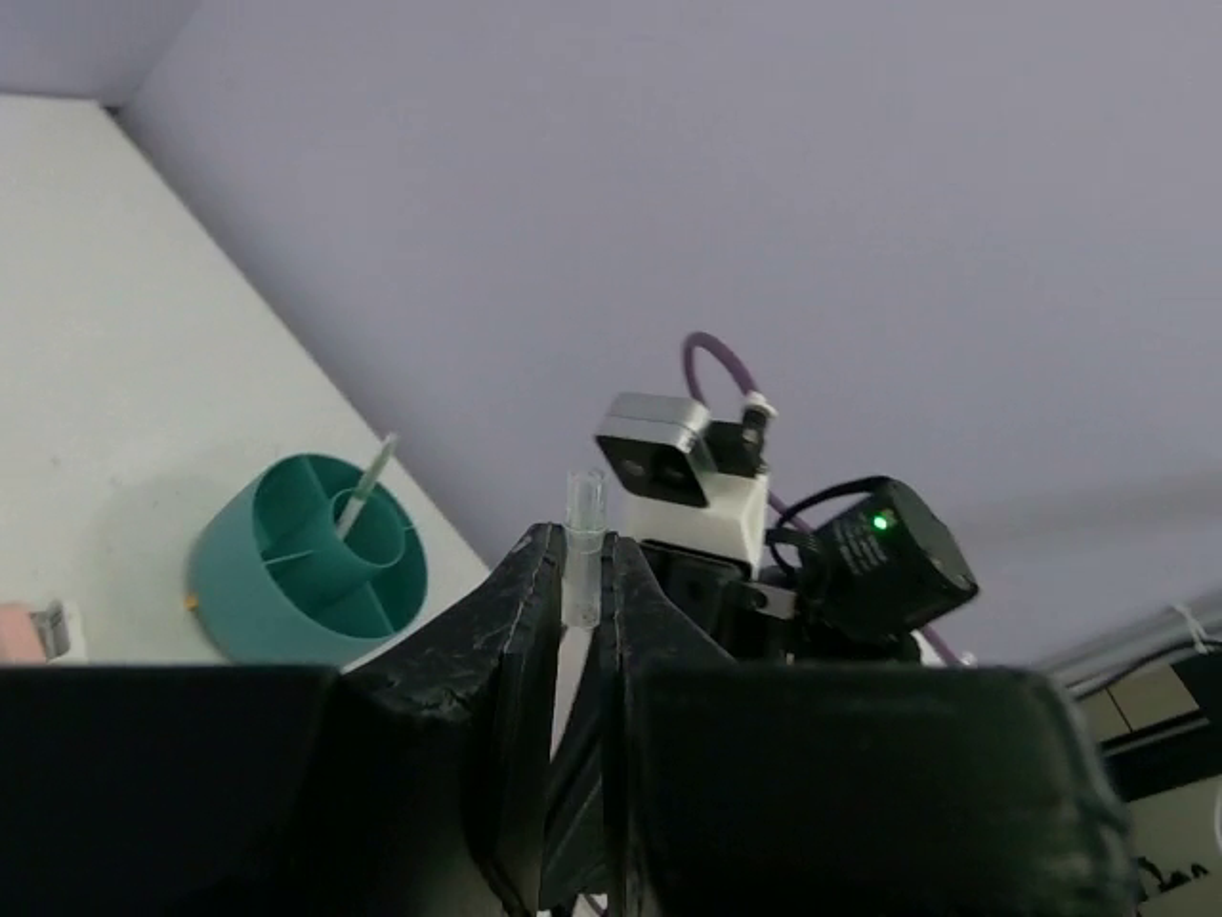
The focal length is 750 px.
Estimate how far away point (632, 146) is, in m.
0.660
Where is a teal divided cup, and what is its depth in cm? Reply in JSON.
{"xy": [252, 602], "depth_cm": 47.6}
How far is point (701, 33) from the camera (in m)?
0.617
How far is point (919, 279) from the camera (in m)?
0.645
